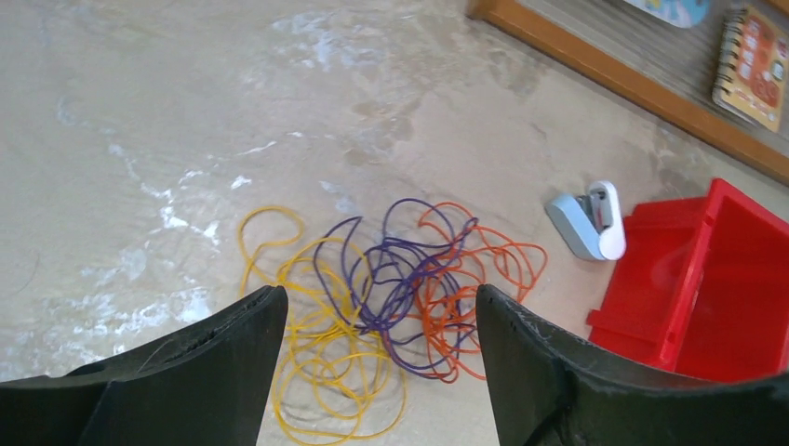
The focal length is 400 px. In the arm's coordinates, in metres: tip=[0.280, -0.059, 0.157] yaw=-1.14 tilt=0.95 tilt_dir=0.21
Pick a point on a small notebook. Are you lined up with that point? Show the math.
Small notebook: pixel (749, 88)
Going straight down, the gripper lands at: (329, 278)
Gap right in the image ≈ 0.381 m
Gap up in the image ≈ 0.172 m
Image right, in the arm's axes = (cos(yaw), sin(yaw)) = (cos(-1.14), sin(-1.14)) = (0.418, -0.909)
Image up, in the arm's axes = (-sin(yaw), cos(yaw)) = (0.909, 0.418)
Move = gap right * image right + gap up * image up = 0.381 * (0.418, -0.909) + 0.172 * (0.909, 0.418) = (0.316, -0.274) m
Goal = tip + move = (0.280, -0.059) + (0.316, -0.274) = (0.596, -0.333) m
Distance to move = sqrt(0.316^2 + (-0.274)^2) = 0.418 m
Lined up (within 0.02 m)? 0.418 >= 0.02, so no
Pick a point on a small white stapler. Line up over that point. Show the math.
Small white stapler: pixel (584, 216)
Going straight down, the gripper lands at: (329, 278)
Gap right in the image ≈ 0.199 m
Gap up in the image ≈ 0.047 m
Image right, in the arm's axes = (cos(yaw), sin(yaw)) = (cos(-1.14), sin(-1.14)) = (0.418, -0.909)
Image up, in the arm's axes = (-sin(yaw), cos(yaw)) = (0.909, 0.418)
Move = gap right * image right + gap up * image up = 0.199 * (0.418, -0.909) + 0.047 * (0.909, 0.418) = (0.126, -0.161) m
Goal = tip + move = (0.280, -0.059) + (0.126, -0.161) = (0.406, -0.220) m
Distance to move = sqrt(0.126^2 + (-0.161)^2) = 0.204 m
Lined up to begin with (within 0.02 m)? 0.204 >= 0.02, so no
